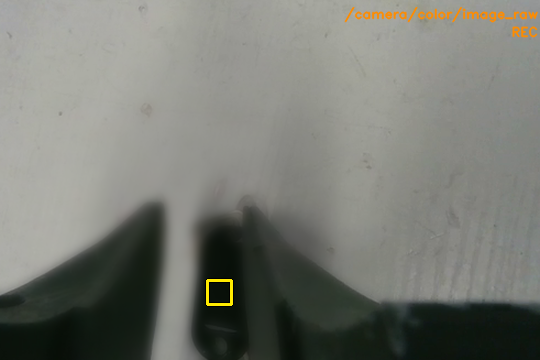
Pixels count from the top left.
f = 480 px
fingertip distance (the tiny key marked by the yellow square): 4 centimeters.
